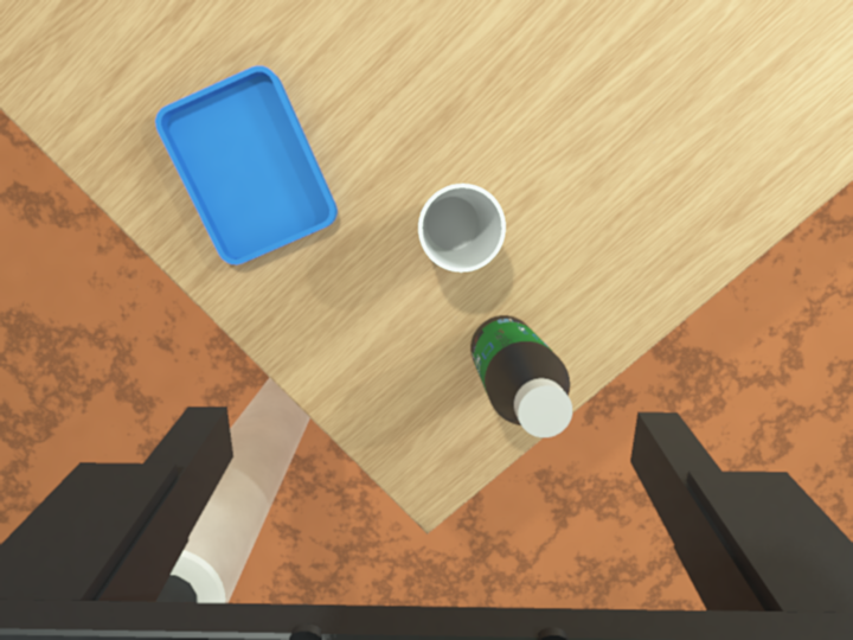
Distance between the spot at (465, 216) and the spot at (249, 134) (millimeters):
167 millimeters
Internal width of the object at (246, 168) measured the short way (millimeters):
84 millimeters
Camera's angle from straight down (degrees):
12°
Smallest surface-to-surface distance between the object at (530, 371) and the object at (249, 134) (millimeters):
137 millimeters
